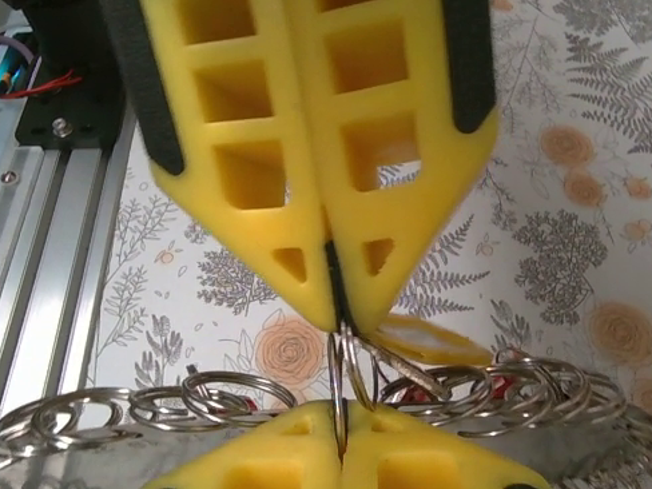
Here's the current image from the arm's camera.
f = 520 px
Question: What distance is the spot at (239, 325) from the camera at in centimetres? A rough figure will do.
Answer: It's 31 centimetres away.

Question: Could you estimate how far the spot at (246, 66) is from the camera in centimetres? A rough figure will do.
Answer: I'd say 7 centimetres.

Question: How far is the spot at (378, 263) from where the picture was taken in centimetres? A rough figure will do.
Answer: About 8 centimetres.

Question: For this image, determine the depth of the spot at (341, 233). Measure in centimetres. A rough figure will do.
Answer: Close to 8 centimetres.

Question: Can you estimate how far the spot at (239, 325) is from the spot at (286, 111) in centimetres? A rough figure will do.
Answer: It comes to 25 centimetres.

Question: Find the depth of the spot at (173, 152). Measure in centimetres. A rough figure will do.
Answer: It's roughly 8 centimetres from the lens.

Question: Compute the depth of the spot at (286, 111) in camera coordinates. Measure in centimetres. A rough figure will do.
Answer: I'd say 7 centimetres.

